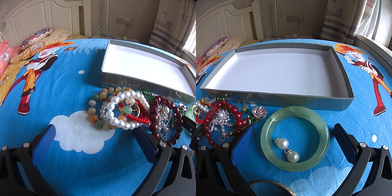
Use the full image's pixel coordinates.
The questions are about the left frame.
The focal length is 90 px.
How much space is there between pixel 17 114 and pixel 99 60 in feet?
0.68

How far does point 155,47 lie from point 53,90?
85.9cm

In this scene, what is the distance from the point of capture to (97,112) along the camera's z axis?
0.413ft

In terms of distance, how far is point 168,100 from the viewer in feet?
0.39

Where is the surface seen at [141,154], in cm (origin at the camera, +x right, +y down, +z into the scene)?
(5.4, 7.0, 9.1)

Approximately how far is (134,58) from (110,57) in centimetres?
6.9

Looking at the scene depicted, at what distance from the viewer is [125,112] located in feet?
0.30

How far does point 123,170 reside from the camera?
8.0cm

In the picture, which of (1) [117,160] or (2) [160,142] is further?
(1) [117,160]

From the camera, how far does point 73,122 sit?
0.12 meters

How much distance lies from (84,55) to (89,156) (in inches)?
8.78

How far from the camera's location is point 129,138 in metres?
0.10

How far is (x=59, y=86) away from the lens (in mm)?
157

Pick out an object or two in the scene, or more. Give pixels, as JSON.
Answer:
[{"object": "white pearl bracelet", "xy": [114, 119]}, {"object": "coloured bead string", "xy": [93, 111]}, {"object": "red cord", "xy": [138, 119]}]

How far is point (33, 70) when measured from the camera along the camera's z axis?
19.1 centimetres

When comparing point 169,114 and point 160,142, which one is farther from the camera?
point 169,114

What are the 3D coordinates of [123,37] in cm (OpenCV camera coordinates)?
(26.8, -62.6, 79.8)

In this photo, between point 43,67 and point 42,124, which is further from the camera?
point 43,67
